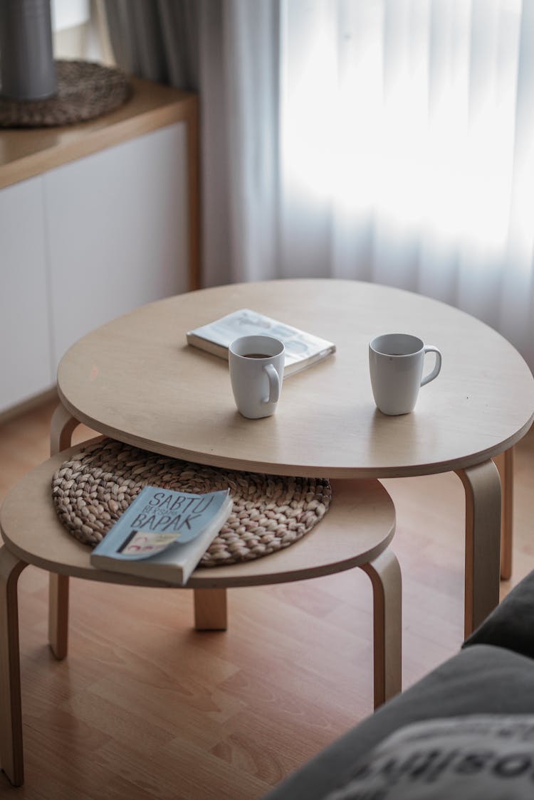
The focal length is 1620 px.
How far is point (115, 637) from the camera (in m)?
2.578
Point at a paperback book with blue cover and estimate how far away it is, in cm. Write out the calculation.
Pixel: (162, 535)
Endpoints: (94, 564), (231, 503)
Size in the image = sqrt((231 - 94)**2 + (564 - 503)**2) = 150 px
Actual size ~ 19.3 cm
Depth = focal length * actual size / size in the image = 1620 * 19.3 / 150 = 208.4 cm
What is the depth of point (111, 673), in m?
2.493
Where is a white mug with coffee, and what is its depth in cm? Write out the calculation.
Pixel: (256, 375)
Endpoints: (256, 336), (256, 418)
Size in the image = 418 - 336 = 82 px
Actual size ~ 11.4 cm
Depth = focal length * actual size / size in the image = 1620 * 11.4 / 82 = 225.2 cm
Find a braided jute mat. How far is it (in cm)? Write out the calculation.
Pixel: (136, 469)
Endpoints: (52, 479), (323, 515)
Size in the image = sqrt((323 - 52)**2 + (515 - 479)**2) = 273 px
Actual size ~ 37.1 cm
Depth = focal length * actual size / size in the image = 1620 * 37.1 / 273 = 220.2 cm
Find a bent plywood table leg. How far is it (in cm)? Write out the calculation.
Pixel: (60, 581)
Endpoints: (58, 658), (60, 403)
Size in the image = sqrt((60 - 58)**2 + (658 - 403)**2) = 255 px
Actual size ~ 39.3 cm
Depth = focal length * actual size / size in the image = 1620 * 39.3 / 255 = 249.7 cm
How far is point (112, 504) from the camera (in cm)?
216.7
